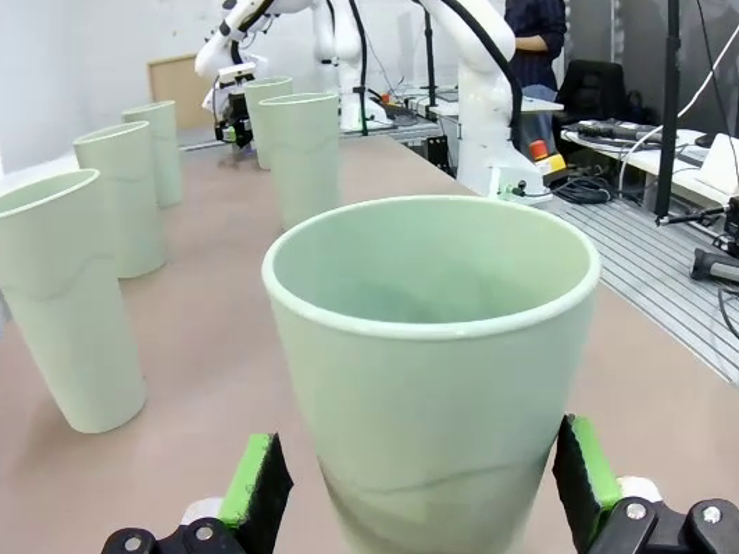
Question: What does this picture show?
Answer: A gripper's two green-and-black fingers are on either side of a pale green cup above a brownish table, with more cups and white robot arms beyond.

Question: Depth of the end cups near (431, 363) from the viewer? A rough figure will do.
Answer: 91 millimetres

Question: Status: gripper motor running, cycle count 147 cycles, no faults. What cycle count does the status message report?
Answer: 147 cycles

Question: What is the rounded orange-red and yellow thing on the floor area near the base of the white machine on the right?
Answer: It's unclear, possibly an emergency stop button or warning light

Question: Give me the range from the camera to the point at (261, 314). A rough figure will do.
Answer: 428 millimetres

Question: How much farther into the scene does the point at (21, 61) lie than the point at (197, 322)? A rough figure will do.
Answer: 1629 millimetres

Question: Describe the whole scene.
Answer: A long brownish-pink table holds several pale green cups, with one more cup close to the camera between two gripper fingers. White robot arms stand further back beside the table. On the right are desks with cables and equipment, and a person in dark clothing is partly visible in the background.

